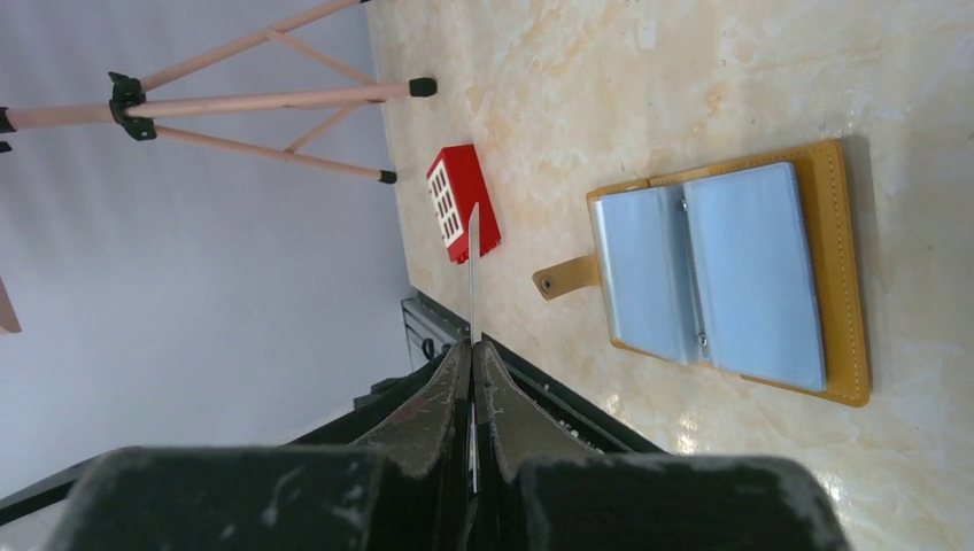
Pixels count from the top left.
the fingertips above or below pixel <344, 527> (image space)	above
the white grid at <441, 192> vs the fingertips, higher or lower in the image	higher
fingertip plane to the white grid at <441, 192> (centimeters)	29.1
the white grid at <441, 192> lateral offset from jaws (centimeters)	left 3.9
